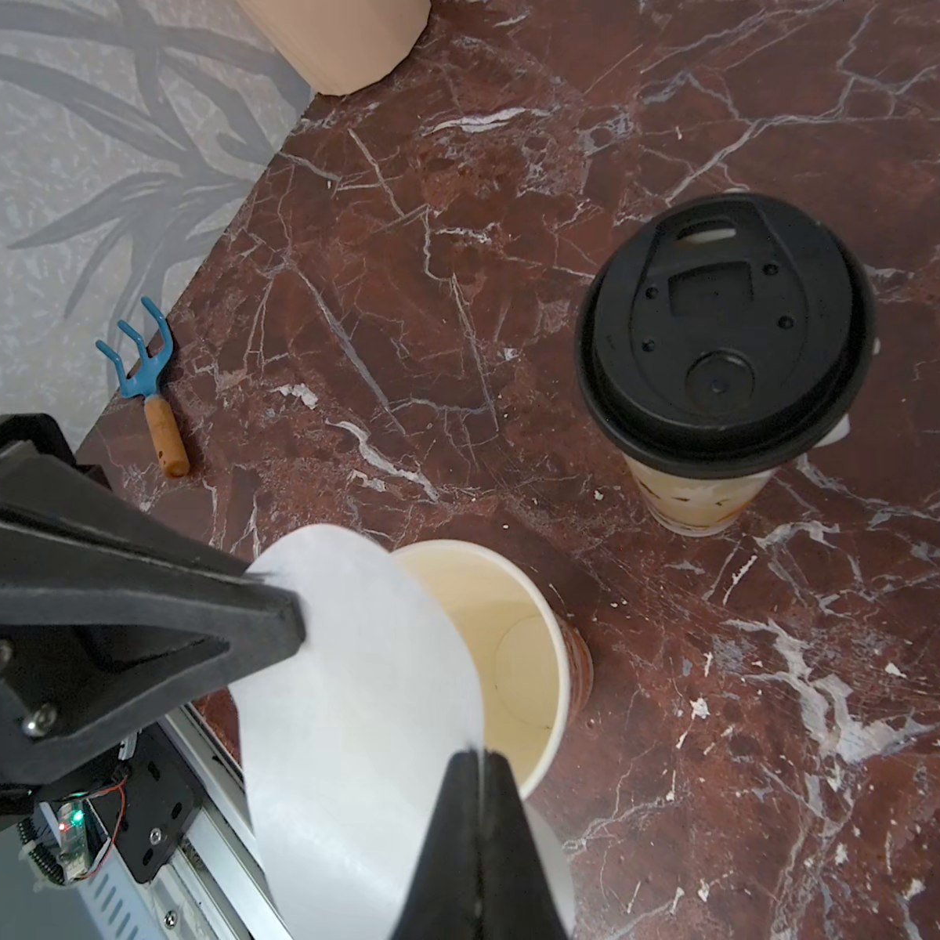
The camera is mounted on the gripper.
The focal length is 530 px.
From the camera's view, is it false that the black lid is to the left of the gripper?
yes
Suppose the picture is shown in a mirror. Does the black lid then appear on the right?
no
